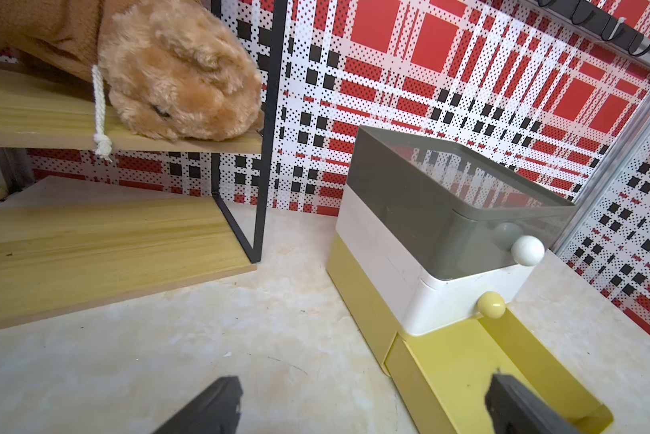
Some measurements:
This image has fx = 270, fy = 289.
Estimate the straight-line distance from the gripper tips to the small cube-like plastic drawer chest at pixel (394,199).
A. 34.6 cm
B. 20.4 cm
B
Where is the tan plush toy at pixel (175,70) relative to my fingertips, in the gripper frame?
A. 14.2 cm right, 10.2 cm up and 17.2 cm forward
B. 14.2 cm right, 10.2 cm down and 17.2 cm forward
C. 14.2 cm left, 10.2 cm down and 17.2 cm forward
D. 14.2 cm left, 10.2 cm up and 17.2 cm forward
D
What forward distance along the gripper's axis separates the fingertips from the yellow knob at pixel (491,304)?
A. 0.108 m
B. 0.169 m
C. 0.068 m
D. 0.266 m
B
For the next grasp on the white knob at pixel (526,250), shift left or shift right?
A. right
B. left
A
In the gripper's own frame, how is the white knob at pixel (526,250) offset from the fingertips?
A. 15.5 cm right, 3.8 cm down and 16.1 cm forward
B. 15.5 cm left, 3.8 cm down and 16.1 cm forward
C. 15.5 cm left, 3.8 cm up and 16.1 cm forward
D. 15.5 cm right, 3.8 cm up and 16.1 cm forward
A
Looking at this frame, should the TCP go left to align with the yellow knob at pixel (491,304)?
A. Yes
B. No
B
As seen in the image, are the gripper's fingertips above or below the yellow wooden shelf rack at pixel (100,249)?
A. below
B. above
A
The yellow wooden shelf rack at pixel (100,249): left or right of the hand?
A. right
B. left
B
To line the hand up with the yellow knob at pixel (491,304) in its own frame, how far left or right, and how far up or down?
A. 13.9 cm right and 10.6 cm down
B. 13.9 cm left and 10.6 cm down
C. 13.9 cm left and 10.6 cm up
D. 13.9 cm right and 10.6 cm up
A
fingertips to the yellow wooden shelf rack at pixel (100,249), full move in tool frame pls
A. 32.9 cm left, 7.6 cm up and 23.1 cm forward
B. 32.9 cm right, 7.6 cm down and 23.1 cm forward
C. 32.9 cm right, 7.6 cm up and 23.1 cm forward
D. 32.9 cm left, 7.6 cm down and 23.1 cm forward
D
